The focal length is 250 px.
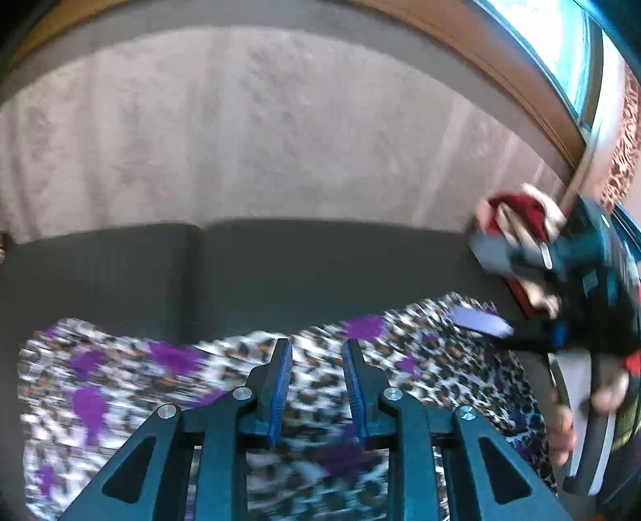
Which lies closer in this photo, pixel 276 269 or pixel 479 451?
pixel 479 451

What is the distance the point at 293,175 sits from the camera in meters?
0.328

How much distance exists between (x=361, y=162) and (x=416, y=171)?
3.83 inches

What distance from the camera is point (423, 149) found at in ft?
1.101

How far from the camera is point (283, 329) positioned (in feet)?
0.691

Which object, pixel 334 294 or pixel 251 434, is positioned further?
pixel 334 294

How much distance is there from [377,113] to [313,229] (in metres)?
0.183

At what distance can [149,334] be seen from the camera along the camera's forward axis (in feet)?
0.564

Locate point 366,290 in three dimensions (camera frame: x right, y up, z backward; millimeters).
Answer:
(50, -32, -269)

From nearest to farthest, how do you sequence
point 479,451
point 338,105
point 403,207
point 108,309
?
point 479,451
point 108,309
point 338,105
point 403,207

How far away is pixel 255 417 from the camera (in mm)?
66

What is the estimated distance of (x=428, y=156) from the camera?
34.4 cm

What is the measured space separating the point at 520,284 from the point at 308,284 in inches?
12.82

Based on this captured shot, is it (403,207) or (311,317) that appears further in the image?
(403,207)

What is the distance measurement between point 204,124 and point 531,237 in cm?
48.8

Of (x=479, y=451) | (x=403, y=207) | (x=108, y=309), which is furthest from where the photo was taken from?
(x=403, y=207)

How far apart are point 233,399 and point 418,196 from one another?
40.5 centimetres

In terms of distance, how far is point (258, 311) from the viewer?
218 mm

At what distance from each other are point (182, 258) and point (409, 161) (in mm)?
337

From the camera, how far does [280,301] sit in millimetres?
233

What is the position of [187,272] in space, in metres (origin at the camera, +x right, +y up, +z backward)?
(-0.136, -0.010, -0.232)

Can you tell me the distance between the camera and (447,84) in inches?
10.52

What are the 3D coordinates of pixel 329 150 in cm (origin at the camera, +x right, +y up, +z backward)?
(1.2, 14.8, -31.5)
